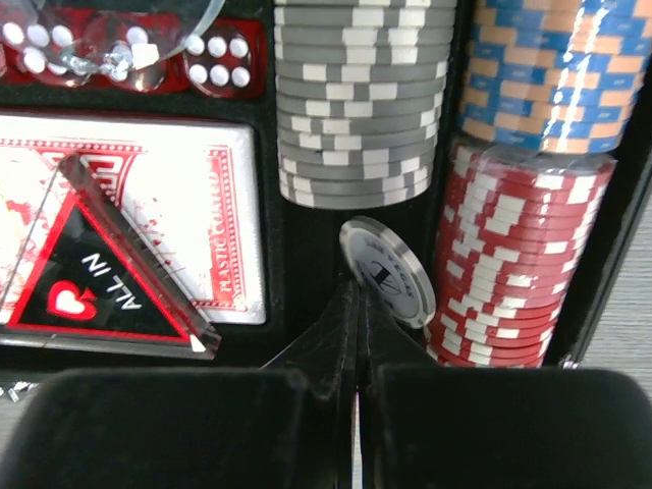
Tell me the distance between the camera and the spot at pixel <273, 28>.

10.2 cm or so.

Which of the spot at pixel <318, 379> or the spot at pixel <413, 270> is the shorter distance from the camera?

The closer one is the spot at pixel <318, 379>.

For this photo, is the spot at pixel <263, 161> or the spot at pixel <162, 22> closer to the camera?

The spot at pixel <162, 22> sits closer.

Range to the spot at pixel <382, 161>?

Somewhere near 9.5 cm.

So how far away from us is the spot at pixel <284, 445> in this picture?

Somewhere near 3.5 cm.

